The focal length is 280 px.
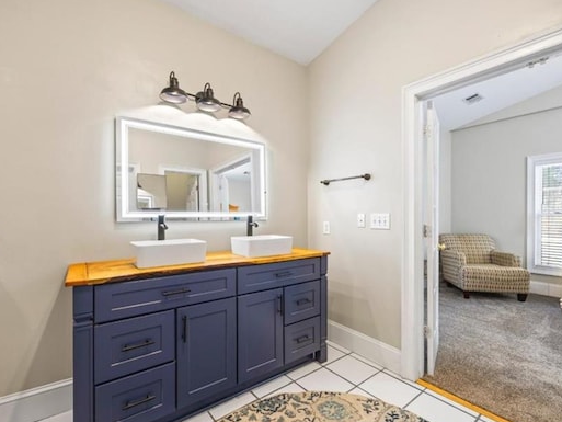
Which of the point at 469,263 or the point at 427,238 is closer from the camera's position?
the point at 427,238

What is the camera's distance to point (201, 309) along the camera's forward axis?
1.60m

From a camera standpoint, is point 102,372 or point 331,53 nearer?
point 102,372

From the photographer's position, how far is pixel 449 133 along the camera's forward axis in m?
5.20

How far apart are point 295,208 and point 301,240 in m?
0.32

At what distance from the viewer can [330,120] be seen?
2.63m

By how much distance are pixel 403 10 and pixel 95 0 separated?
6.88 feet

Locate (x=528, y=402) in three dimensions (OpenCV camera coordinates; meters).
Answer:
(1.53, 1.19, 1.82)

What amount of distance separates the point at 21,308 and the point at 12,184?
2.25 feet

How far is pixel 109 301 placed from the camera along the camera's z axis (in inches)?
51.9

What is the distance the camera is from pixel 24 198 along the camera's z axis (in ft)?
4.94

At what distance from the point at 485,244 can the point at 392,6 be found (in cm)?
392

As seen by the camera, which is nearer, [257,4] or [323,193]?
[257,4]

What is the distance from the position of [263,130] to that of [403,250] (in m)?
1.51

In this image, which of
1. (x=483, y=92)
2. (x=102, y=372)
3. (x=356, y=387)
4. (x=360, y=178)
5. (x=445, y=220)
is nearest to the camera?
(x=102, y=372)

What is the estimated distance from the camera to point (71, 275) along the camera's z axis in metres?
1.35

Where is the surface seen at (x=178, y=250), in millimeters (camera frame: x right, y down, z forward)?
(-602, 228, 1612)

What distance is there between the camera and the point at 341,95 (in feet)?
8.29

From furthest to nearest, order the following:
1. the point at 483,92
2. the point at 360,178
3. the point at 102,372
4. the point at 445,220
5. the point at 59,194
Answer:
the point at 445,220, the point at 483,92, the point at 360,178, the point at 59,194, the point at 102,372

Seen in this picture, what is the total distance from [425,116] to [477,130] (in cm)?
360

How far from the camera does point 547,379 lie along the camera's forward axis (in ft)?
6.79

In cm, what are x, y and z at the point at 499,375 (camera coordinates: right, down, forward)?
(158, 119, 213)

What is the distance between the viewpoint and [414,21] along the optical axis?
2028 millimetres
